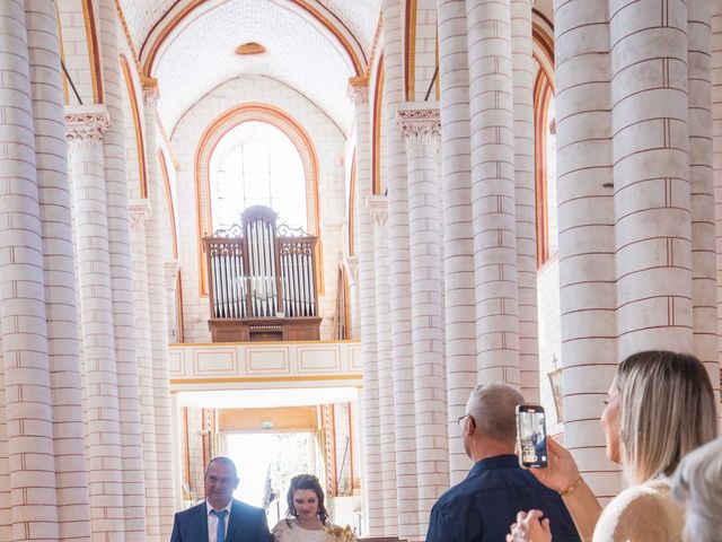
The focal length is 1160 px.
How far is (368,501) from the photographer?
21016mm

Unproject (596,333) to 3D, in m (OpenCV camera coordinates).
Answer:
(1.40, 0.37, 6.90)

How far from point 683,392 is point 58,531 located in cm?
999

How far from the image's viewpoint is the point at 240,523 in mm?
5805

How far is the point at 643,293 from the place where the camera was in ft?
21.4

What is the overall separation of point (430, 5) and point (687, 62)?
10.6 m

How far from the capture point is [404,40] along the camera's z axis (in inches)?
683

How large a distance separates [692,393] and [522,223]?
358 inches

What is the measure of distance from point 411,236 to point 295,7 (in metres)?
10.7

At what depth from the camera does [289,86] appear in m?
30.9

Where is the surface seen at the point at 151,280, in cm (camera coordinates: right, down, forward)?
(-406, 19, 2256)

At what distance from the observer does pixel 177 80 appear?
90.6 ft

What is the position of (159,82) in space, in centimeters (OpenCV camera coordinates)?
(-457, -426, 2639)

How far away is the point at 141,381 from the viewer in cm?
2111

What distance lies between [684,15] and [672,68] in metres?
0.37

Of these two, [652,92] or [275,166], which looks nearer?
[652,92]

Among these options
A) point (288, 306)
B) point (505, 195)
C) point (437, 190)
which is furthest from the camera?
point (288, 306)

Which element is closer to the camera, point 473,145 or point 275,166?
point 473,145

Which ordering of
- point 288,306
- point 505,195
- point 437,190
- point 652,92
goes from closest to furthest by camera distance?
point 652,92
point 505,195
point 437,190
point 288,306

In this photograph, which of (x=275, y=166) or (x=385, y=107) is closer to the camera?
(x=385, y=107)

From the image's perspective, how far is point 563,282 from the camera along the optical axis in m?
7.14

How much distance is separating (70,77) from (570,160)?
12.2 metres

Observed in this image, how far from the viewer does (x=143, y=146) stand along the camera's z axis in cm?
2256
